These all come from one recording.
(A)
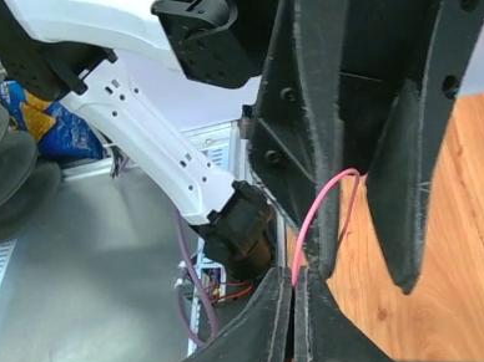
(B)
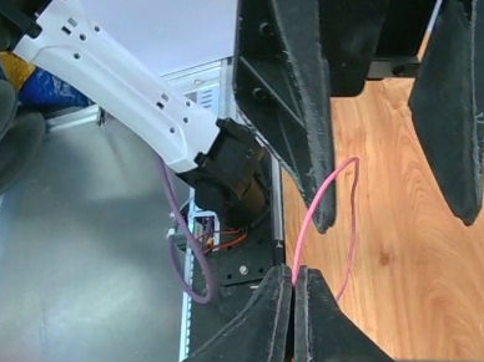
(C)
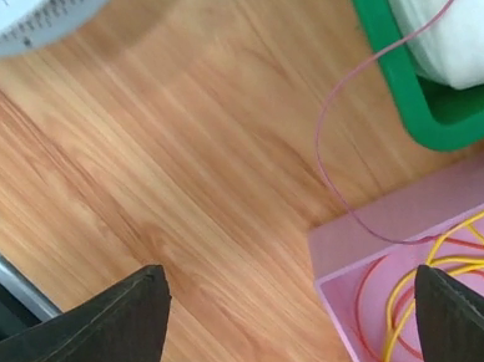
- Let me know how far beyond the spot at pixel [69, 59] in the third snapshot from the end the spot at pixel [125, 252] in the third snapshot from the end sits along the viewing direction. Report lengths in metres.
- 0.308 m
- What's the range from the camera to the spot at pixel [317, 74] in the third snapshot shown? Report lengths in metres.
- 0.280 m
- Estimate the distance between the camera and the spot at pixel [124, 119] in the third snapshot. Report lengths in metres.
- 0.292 m
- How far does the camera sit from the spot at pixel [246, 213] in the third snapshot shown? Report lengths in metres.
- 0.301 m
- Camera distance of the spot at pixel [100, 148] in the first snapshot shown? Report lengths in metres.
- 1.020 m
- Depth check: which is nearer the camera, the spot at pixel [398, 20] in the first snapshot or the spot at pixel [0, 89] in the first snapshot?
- the spot at pixel [398, 20] in the first snapshot
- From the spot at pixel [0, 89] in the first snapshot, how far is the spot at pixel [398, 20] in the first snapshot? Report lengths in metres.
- 0.970 m
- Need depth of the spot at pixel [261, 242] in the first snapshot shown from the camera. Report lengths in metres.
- 0.674 m
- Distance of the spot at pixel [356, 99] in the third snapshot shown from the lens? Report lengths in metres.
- 0.282 m
